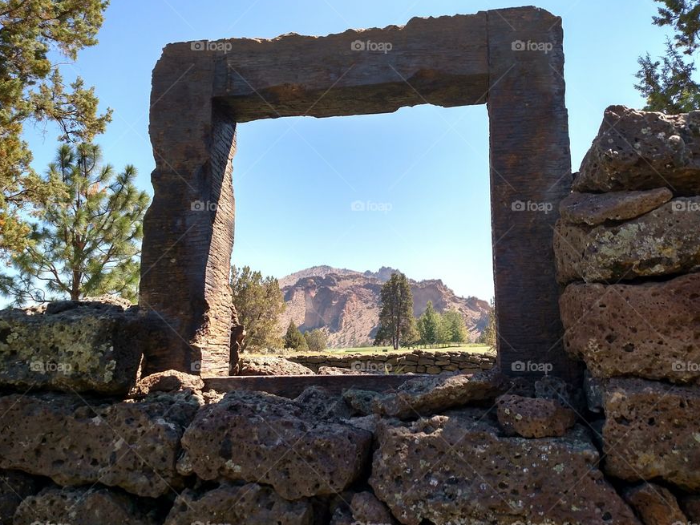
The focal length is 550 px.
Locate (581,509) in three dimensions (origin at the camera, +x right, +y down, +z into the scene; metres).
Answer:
(1.30, 1.39, 3.12)

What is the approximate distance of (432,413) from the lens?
3681 mm

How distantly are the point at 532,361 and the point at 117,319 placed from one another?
3.06m

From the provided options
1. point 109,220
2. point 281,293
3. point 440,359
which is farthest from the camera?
point 281,293

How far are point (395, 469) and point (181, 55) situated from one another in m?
3.92

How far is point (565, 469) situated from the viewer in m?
3.20

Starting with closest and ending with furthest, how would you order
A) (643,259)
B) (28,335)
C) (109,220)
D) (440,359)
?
(643,259) < (28,335) < (440,359) < (109,220)

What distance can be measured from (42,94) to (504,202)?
12.0m

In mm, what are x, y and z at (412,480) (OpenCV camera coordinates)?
(376, 1309, 3341)

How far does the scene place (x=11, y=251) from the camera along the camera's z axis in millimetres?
12181

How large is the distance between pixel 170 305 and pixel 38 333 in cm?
96

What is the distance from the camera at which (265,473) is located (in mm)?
3470

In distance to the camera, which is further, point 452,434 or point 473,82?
point 473,82

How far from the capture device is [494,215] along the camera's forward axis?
14.3 feet

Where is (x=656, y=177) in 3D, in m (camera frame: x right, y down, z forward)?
(1.93, -0.54, 3.46)

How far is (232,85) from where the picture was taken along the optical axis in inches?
189

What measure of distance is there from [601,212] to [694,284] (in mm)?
669

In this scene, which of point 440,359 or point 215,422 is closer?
point 215,422

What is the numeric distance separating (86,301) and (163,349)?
0.85 m

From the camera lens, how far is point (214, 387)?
14.6 feet

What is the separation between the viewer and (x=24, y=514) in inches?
149

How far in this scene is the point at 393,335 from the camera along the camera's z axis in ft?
162

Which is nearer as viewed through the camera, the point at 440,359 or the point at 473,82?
the point at 473,82
